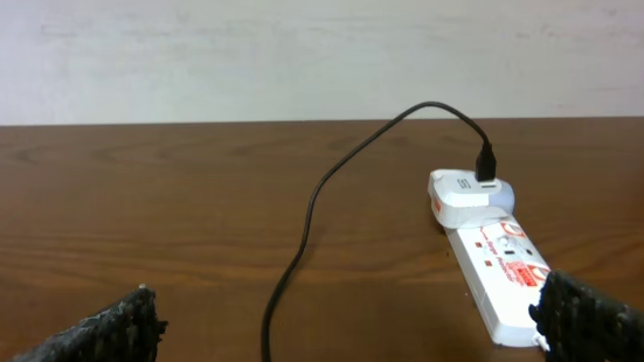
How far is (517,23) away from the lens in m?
0.537

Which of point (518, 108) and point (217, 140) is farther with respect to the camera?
point (518, 108)

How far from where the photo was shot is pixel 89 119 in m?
0.624

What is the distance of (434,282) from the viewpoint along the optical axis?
0.316 m

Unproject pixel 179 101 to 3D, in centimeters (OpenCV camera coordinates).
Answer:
(-22.4, -12.7, 60.6)

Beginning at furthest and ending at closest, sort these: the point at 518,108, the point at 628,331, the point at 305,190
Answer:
the point at 518,108 > the point at 305,190 > the point at 628,331

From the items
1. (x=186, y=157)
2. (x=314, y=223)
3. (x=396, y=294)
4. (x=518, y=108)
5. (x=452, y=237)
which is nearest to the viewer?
(x=396, y=294)

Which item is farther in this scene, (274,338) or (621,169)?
(621,169)

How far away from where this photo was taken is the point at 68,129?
614 millimetres

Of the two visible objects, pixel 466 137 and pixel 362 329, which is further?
pixel 466 137

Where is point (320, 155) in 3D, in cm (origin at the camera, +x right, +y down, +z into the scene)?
(-0.1, -3.4, 51.3)

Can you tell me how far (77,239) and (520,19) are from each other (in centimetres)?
62.2

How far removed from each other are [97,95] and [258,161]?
306mm

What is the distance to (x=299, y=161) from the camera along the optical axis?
19.65 inches

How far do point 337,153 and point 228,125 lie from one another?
0.199 metres

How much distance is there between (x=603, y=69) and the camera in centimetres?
56.9

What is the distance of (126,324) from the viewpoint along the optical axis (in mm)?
84

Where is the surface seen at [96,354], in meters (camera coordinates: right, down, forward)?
(-0.044, 0.034, 0.075)

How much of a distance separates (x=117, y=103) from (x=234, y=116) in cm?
18.3

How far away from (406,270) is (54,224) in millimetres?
361

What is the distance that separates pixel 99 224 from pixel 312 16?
0.379 metres

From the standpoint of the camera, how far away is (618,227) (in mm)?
365

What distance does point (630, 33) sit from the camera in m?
0.540
